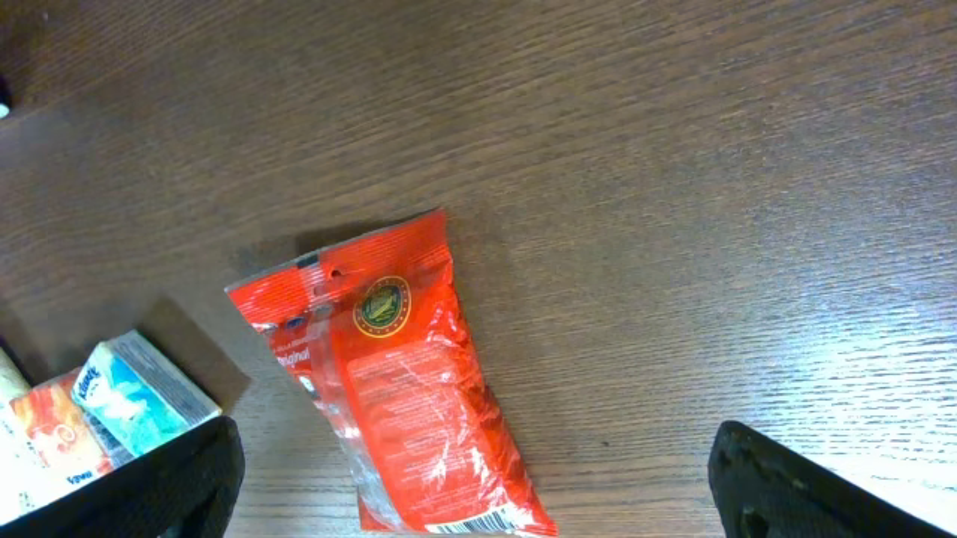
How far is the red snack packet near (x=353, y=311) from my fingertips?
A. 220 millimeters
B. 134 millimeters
B
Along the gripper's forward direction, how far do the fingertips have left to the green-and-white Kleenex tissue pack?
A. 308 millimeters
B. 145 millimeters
B
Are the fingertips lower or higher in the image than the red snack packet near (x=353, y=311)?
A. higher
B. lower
B
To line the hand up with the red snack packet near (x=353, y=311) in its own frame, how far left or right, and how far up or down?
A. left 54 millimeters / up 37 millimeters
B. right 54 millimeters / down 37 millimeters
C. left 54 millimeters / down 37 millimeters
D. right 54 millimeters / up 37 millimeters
C
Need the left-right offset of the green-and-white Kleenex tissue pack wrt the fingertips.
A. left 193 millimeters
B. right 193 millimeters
A
